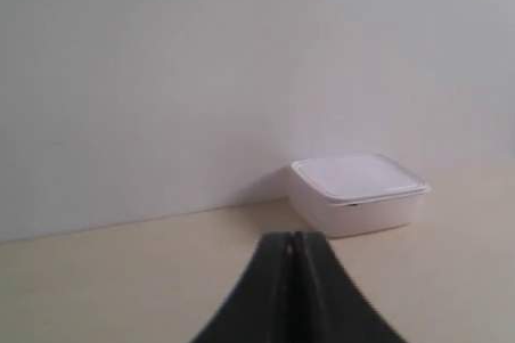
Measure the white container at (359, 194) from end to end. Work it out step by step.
Actual size: about 20.1 cm
Endpoints: (290, 201), (428, 187)
Size in pixels = sqrt((428 - 290)^2 + (201 - 187)^2) = 139 px
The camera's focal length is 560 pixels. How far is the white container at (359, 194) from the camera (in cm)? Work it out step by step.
Distance from the camera = focal length * actual size / size in pixels = 560 * 20.1 / 139 = 81.0 cm
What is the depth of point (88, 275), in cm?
62.8
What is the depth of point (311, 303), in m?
0.088
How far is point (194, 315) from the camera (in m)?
0.584
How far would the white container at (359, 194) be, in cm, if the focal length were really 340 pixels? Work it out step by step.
Distance from the camera = focal length * actual size / size in pixels = 340 * 20.1 / 139 = 49.2 cm
